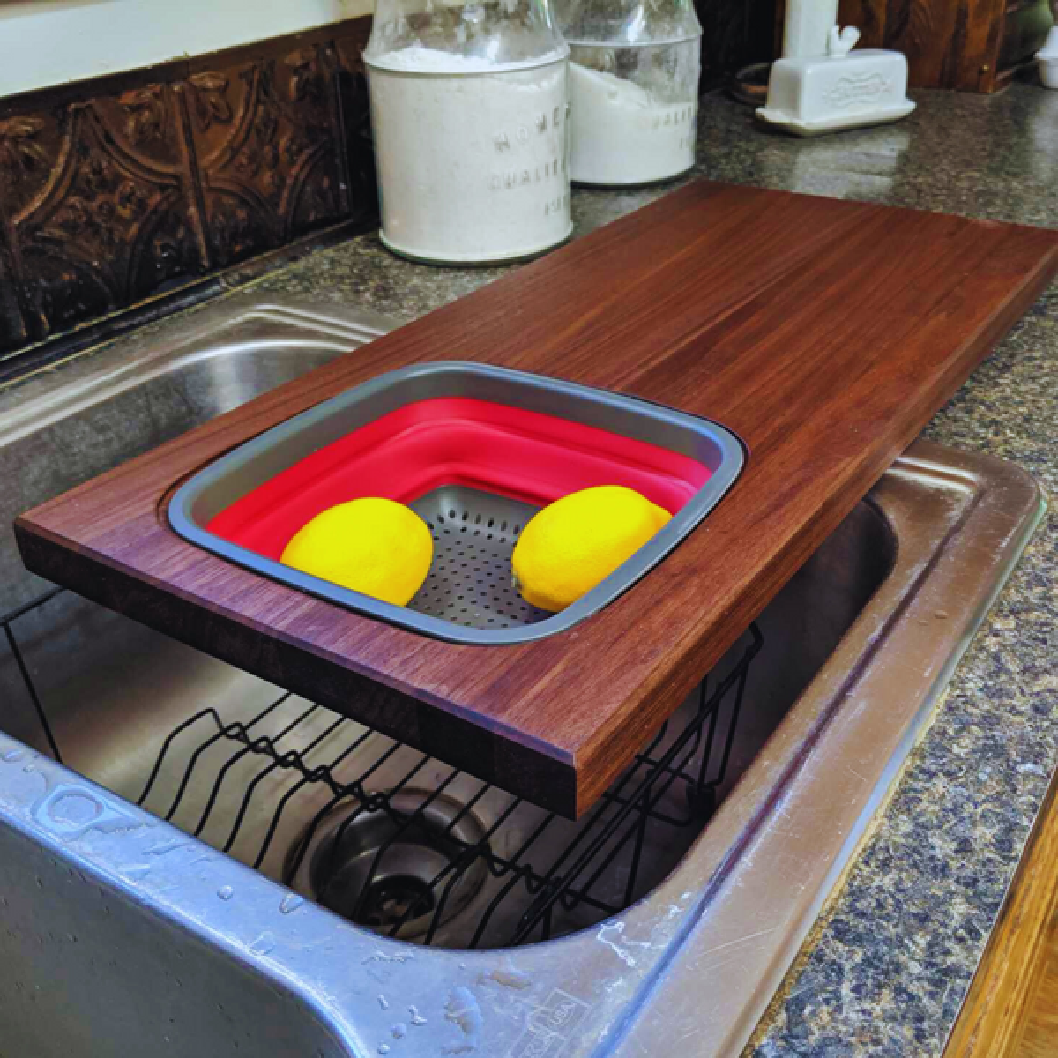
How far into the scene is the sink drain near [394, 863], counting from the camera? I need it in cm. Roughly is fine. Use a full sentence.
The z-distance from the camera to the sink drain near [394, 863] is 95 cm.

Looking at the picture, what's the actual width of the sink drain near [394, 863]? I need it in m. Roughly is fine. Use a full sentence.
The physical width of the sink drain near [394, 863] comes out to 0.10 m.

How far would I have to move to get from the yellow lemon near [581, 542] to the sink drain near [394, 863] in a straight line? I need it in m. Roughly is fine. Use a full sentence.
Measured in 3D, the distance from the yellow lemon near [581, 542] to the sink drain near [394, 863] is 0.26 m.

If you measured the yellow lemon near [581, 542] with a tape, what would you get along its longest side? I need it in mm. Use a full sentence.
The longest measurement of the yellow lemon near [581, 542] is around 75 mm.

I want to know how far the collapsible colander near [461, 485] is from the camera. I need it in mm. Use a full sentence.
The collapsible colander near [461, 485] has a depth from the camera of 908 mm.

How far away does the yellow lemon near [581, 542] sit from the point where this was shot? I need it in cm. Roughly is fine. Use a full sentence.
In this image, the depth of the yellow lemon near [581, 542] is roughly 79 cm.

